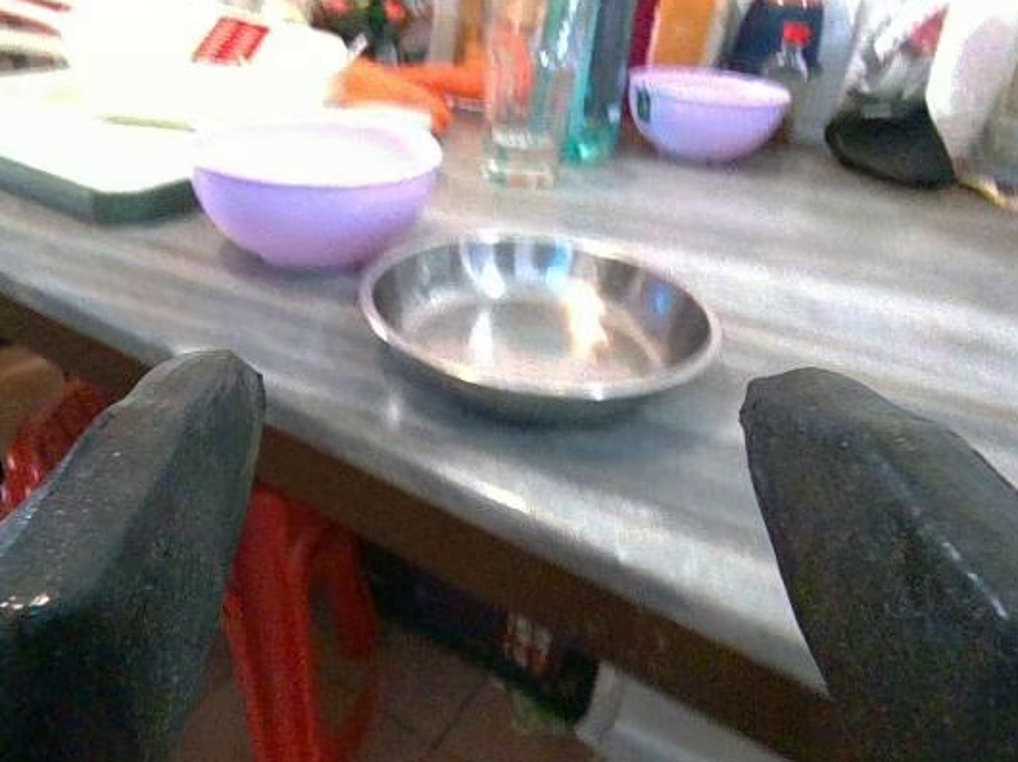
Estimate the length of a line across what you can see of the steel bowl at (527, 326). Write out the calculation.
Physical span ≈ 14.4 cm
Endpoints: (364, 315), (718, 340)
Span in the image = √((718 − 364)² + (340 − 315)²) = 355 px
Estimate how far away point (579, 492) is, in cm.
27.2
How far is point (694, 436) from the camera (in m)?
0.304
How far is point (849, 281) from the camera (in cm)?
46.3
